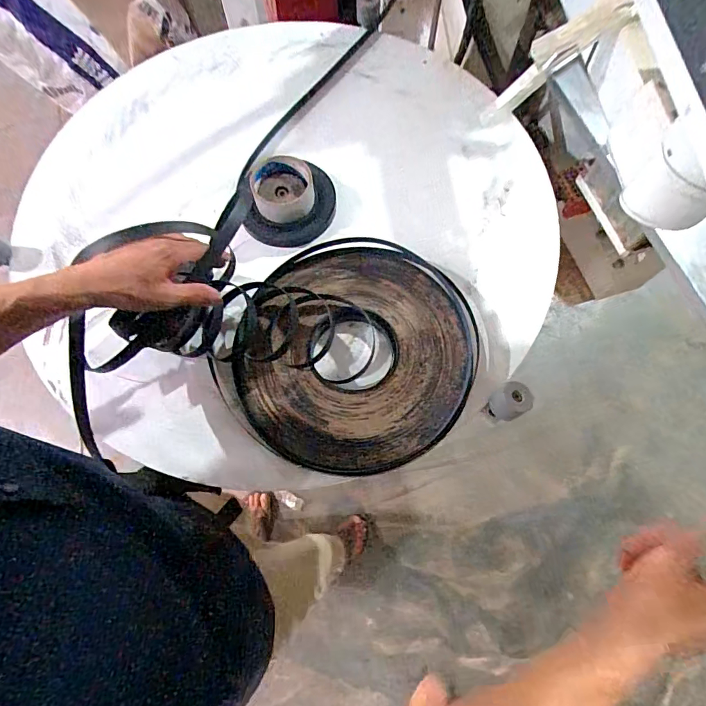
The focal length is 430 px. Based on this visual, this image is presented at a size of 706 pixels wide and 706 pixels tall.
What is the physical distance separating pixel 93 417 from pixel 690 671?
173.0 cm

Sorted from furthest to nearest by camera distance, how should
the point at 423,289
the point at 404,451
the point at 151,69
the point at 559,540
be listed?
the point at 559,540, the point at 151,69, the point at 423,289, the point at 404,451

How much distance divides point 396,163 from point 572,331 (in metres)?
1.18

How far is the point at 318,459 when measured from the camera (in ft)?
1.68

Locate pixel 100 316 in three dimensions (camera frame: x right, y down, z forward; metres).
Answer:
(-0.318, -0.046, 0.547)

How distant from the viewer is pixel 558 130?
36.57 inches

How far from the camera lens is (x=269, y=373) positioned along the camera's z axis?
1.773 ft

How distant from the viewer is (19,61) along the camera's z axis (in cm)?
139.6

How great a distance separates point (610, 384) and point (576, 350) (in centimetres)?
16.6

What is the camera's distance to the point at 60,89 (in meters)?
1.48

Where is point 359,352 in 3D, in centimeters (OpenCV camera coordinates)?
(0.9, -0.1, 57.5)

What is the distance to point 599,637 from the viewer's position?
324 millimetres

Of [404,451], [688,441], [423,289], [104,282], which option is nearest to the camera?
[104,282]

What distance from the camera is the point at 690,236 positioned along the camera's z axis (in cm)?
56.1

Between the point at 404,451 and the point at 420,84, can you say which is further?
the point at 420,84

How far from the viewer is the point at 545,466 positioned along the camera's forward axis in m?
1.38

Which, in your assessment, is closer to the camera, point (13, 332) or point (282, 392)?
point (13, 332)

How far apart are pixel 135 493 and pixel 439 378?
353 mm

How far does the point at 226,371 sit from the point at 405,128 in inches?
20.43

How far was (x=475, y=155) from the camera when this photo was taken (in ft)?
2.18

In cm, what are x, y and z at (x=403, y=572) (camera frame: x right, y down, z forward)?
(15.6, 68.1, 135.0)

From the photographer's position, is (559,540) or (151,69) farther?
(559,540)

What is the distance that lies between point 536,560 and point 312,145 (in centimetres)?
129.1
